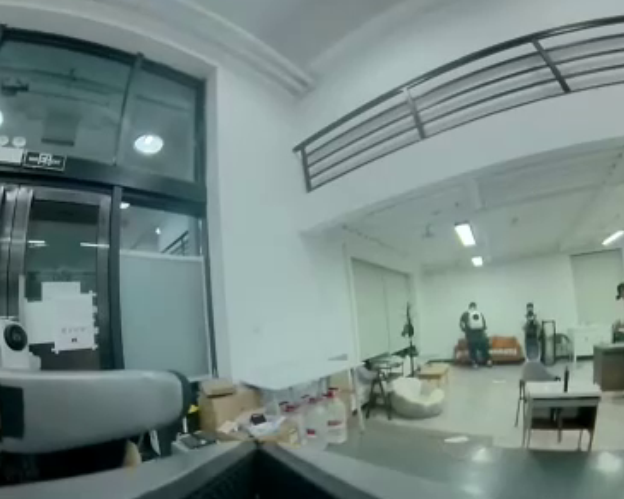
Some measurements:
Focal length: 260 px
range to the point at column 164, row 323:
204.8 cm
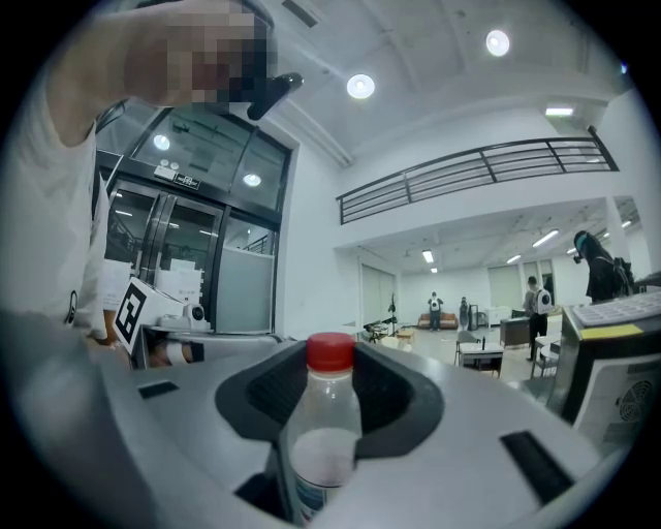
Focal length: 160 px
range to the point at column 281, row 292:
236.1 cm
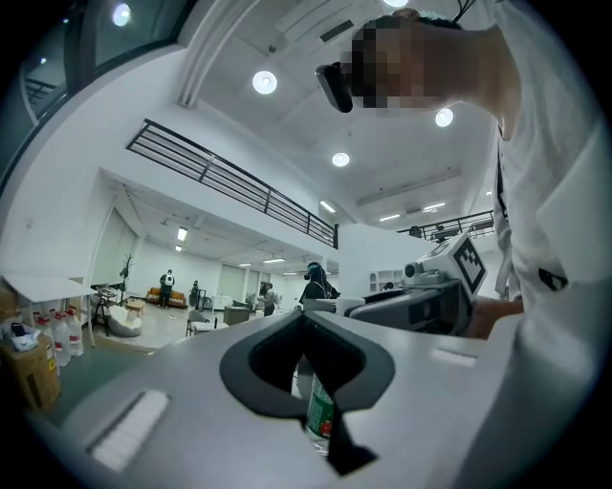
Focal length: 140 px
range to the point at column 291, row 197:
428.4 cm
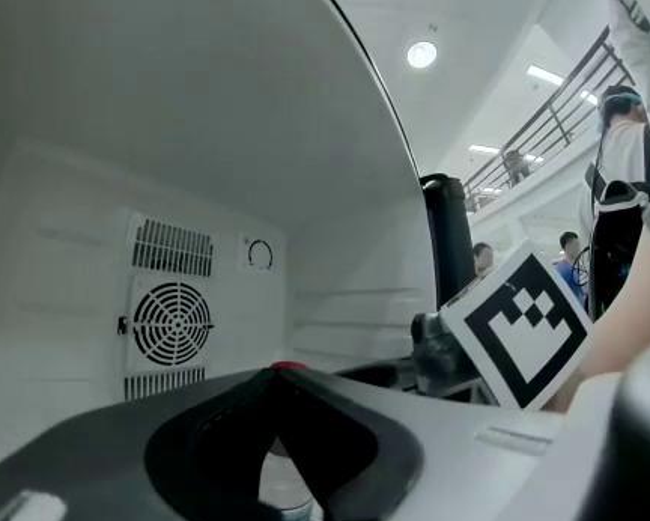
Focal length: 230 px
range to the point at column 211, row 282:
23.0 cm
